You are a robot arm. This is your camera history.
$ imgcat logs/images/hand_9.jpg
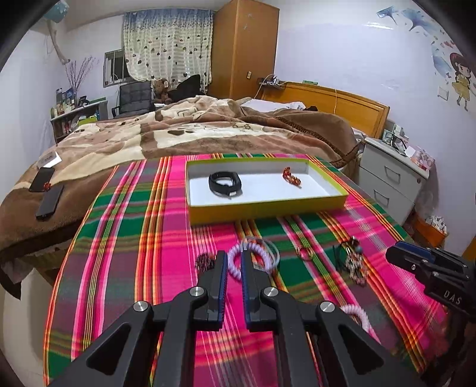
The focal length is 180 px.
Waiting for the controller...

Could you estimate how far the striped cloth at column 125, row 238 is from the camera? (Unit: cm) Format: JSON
{"result_cm": 21.1}
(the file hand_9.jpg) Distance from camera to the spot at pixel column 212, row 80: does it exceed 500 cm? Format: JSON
{"result": false}
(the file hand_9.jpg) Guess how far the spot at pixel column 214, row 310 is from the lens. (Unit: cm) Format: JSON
{"result_cm": 6.9}
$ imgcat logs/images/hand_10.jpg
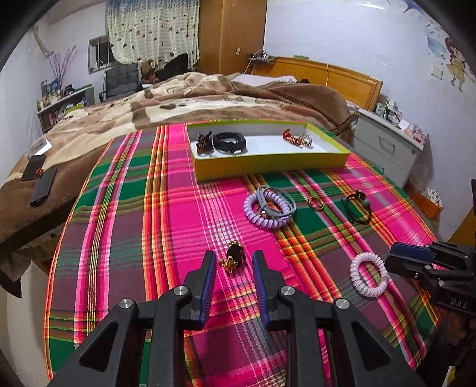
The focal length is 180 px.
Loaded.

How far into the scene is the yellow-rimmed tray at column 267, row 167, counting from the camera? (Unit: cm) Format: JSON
{"result_cm": 25.4}
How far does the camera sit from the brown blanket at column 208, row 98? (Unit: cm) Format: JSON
{"result_cm": 89.6}
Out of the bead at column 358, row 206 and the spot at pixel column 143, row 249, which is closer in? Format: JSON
{"result": "spot at pixel column 143, row 249"}
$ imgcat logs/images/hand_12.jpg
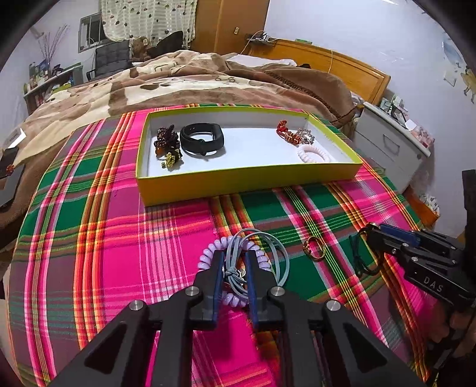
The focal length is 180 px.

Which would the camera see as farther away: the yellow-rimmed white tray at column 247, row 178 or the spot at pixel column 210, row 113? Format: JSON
{"result": "spot at pixel column 210, row 113"}
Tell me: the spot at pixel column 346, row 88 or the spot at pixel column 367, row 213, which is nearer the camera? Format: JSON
{"result": "spot at pixel column 367, row 213"}
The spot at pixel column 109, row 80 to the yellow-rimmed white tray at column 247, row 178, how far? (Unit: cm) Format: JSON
{"result_cm": 121.6}
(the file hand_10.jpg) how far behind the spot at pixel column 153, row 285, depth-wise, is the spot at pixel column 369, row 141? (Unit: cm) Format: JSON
{"result_cm": 60.1}
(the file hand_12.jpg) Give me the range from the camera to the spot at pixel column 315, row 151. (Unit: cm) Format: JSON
{"result_cm": 25.7}
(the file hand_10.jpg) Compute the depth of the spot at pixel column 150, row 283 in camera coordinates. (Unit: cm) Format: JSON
{"result_cm": 13.2}
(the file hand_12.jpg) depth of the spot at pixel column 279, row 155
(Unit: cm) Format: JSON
{"result_cm": 23.3}
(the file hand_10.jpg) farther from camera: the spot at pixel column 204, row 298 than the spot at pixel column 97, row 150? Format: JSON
{"result": false}
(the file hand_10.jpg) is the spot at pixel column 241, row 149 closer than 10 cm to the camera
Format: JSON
{"result": false}
